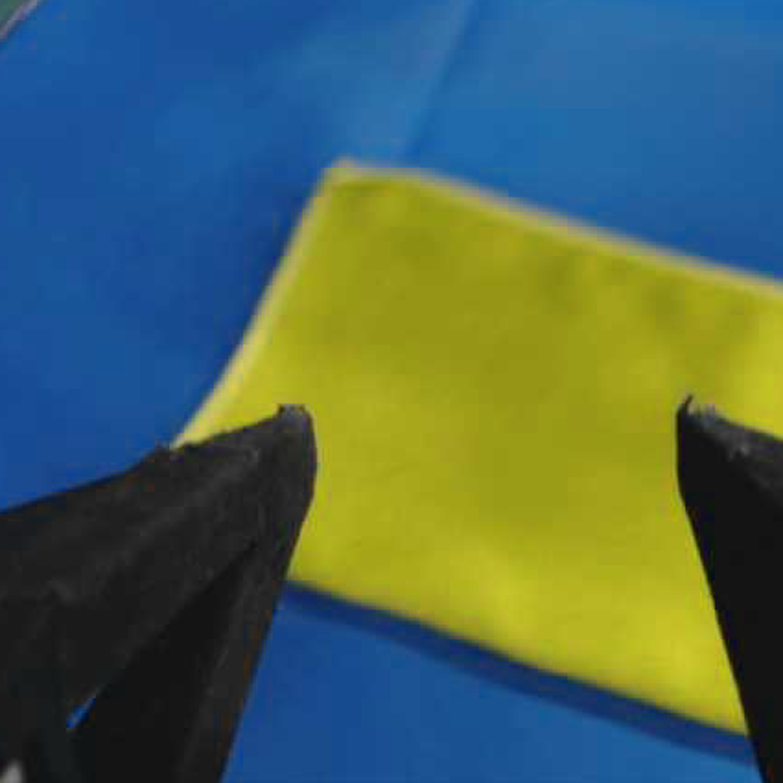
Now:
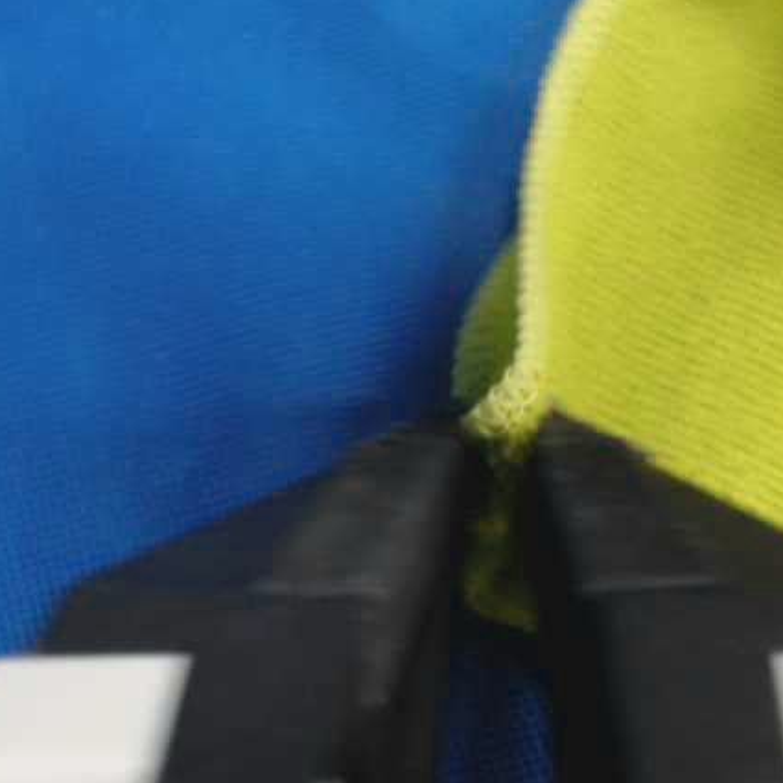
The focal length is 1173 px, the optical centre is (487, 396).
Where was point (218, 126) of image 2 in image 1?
[58, 363]
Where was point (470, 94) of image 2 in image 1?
[190, 335]
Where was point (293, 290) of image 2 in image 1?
[101, 436]
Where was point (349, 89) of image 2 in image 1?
[127, 339]
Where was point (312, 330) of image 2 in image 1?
[111, 453]
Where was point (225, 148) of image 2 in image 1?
[63, 373]
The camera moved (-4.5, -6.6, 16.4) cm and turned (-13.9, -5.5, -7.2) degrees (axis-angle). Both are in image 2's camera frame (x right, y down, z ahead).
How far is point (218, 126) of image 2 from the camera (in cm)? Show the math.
Same point in image 1: (58, 363)
Lens distortion: small
Without the rotation = (58, 363) rotated by (13.9, 5.5, 7.2) degrees = (192, 28)
Disparity in y = 28 - 126 = -98 px
Pixels from centre = 28 - 396 = -368 px
Depth = (focal length * move down - pixels from centre * move ahead) / disparity = (1173 * (-6.6) - (-368) * 16.4) / (-98) = (-7741.8 - (-6035.2)) / (-98) = -1706.6 / (-98) = 17.4 cm
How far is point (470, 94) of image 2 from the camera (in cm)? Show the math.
Same point in image 1: (190, 335)
Lens distortion: small
Without the rotation = (190, 335) rotated by (13.9, 5.5, 7.2) degrees = (325, 13)
Disparity in x = 325 - 470 = -145 px
Pixels from centre = 325 - 487 = -162 px
Depth = (focal length * move right - pixels from centre * move ahead) / disparity = (1173 * (-4.5) - (-162) * 16.4) / (-145) = (-5278.5 - (-2656.8)) / (-145) = -2621.7 / (-145) = 18.1 cm
